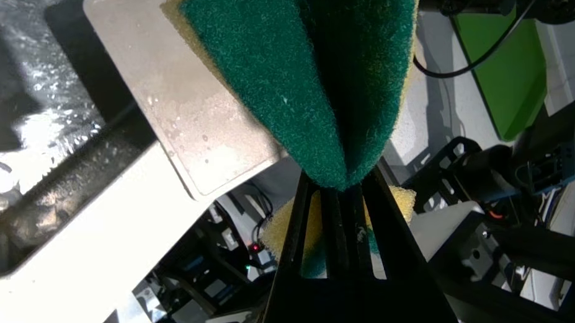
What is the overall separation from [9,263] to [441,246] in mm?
398

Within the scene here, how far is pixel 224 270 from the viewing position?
105.4cm

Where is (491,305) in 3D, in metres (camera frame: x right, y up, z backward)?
(0.150, -0.106, -0.288)

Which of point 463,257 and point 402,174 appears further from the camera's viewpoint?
point 402,174

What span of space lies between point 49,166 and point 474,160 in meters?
0.648

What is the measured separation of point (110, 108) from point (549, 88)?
3.335 feet

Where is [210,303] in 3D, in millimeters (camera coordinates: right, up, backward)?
(-185, -342, -969)

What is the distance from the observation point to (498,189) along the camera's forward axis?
0.628m

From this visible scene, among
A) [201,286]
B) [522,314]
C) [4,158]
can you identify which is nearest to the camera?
[522,314]

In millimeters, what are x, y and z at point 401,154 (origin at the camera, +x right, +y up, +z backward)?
(199, 13, -701)

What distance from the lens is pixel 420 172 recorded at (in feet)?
2.212

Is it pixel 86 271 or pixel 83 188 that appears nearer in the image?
pixel 86 271

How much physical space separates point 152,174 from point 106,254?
0.310 feet

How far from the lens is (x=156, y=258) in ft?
1.488

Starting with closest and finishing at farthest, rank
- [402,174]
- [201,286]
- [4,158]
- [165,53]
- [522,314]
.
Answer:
1. [522,314]
2. [165,53]
3. [4,158]
4. [402,174]
5. [201,286]

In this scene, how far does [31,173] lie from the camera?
1.848 feet

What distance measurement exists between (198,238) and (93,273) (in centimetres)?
73.7

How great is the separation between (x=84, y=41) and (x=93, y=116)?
11.0 centimetres

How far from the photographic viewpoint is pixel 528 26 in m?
0.937

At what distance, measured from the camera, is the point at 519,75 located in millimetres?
922

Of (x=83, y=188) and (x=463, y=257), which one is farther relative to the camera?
(x=83, y=188)

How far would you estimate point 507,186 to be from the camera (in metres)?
0.612

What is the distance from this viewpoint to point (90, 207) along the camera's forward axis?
414mm
